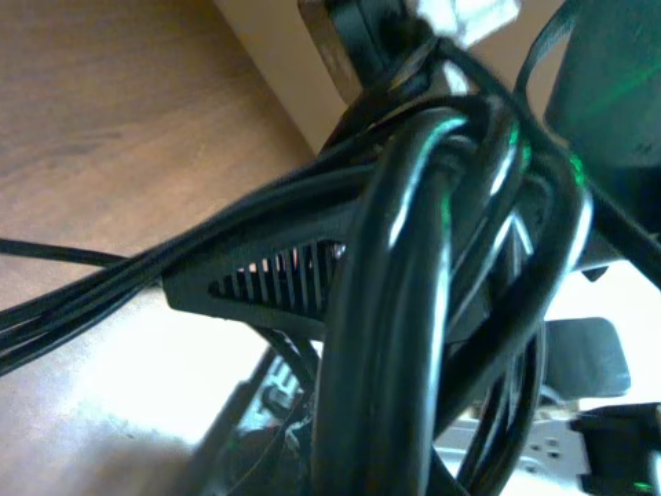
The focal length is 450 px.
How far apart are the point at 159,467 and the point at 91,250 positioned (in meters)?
0.220

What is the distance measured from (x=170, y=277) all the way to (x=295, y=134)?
0.728 m

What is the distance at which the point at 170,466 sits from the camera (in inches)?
17.33

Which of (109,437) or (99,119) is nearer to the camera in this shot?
(109,437)

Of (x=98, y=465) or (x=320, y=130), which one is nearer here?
(x=98, y=465)

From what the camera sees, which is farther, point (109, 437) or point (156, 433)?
point (156, 433)

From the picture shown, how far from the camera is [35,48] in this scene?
0.490 metres

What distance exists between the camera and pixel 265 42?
31.70 inches

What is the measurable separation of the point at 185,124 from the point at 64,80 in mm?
152

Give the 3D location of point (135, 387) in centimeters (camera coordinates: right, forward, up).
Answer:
(-18.7, 44.3, -13.5)

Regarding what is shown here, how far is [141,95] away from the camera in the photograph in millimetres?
581

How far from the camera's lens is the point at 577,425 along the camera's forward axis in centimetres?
34.7

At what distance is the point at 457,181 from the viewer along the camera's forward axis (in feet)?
0.246

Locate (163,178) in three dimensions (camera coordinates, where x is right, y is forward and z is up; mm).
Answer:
(-203, 561, 85)

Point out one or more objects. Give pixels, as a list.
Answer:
- loose cord [15,251]

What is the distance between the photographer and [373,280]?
6.2 centimetres

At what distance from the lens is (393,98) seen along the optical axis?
0.436 feet

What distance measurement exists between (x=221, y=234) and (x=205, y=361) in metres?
0.402
